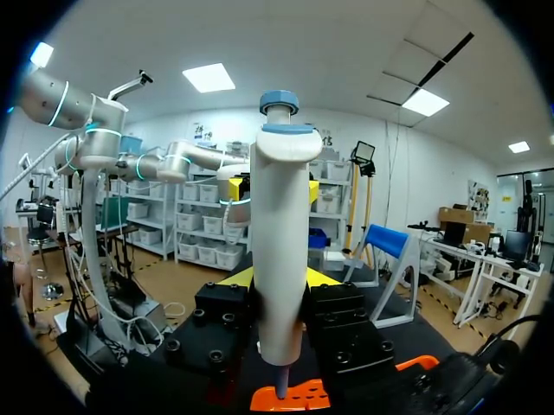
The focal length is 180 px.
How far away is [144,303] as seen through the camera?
2.668 feet

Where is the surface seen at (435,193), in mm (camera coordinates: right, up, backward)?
(2917, 175, -2522)

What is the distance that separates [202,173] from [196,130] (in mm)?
1125

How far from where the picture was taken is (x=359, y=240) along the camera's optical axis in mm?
2613

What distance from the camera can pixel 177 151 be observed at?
0.668m

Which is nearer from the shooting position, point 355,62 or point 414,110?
point 355,62

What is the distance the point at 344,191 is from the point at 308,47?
1919 millimetres

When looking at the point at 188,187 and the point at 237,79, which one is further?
the point at 188,187

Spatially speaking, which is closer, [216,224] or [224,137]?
[216,224]

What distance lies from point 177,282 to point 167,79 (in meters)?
2.702

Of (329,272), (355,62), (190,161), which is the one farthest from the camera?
(355,62)

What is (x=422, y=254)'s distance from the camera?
7.845 feet

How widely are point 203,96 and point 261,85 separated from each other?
39.71 inches

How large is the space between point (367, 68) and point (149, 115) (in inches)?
155.91

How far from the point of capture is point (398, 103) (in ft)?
6.505

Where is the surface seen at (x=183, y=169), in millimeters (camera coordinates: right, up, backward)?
(-412, 137, -684)

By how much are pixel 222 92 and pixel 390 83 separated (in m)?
2.378

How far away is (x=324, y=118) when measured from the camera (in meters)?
2.688

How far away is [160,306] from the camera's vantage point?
89.6 cm

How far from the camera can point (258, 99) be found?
101.07 inches

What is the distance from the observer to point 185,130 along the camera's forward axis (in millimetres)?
2874

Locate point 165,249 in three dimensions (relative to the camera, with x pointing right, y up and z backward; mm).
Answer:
(-1786, -729, -2364)

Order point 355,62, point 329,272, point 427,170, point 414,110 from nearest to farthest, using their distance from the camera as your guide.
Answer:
point 329,272
point 355,62
point 414,110
point 427,170
